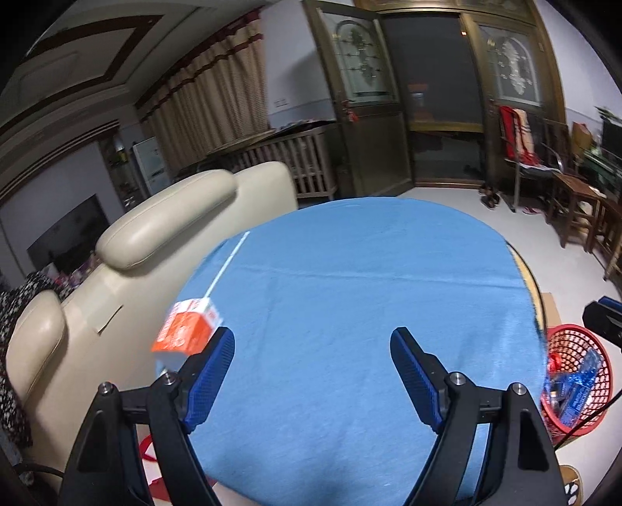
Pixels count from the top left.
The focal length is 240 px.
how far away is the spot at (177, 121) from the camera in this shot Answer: 3.000 m
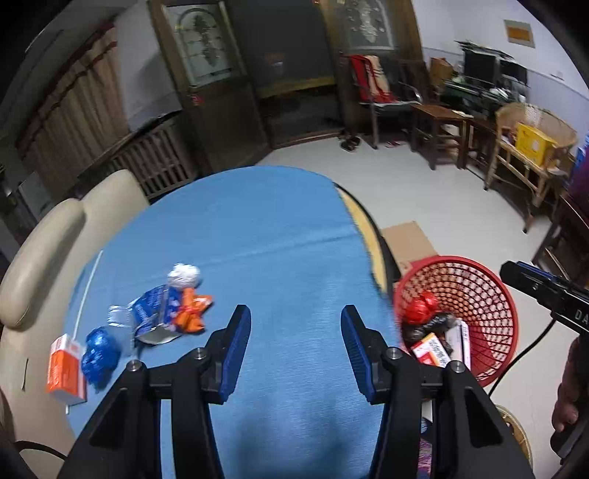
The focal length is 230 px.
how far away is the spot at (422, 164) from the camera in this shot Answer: 1.650 m
